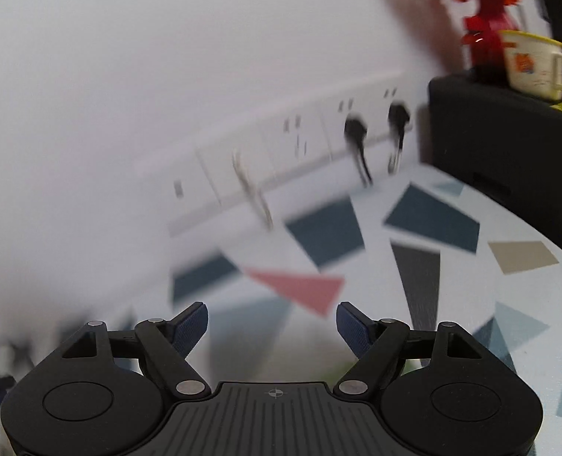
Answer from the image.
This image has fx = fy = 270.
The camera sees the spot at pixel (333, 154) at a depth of 40.1 cm.
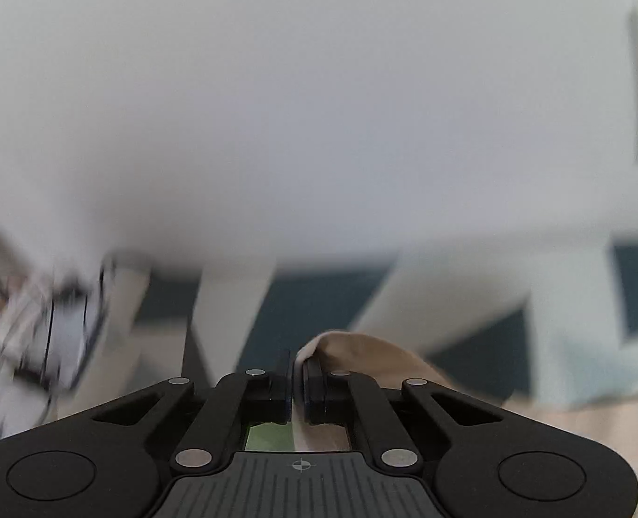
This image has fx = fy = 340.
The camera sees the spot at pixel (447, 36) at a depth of 12.5 cm.
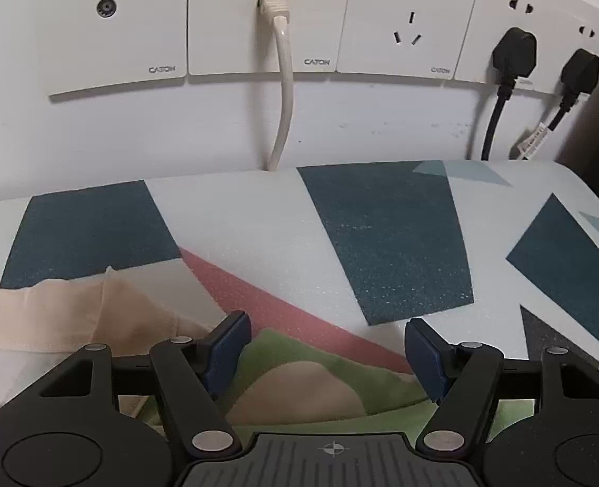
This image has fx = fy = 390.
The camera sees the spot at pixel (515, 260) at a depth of 21.9 cm.
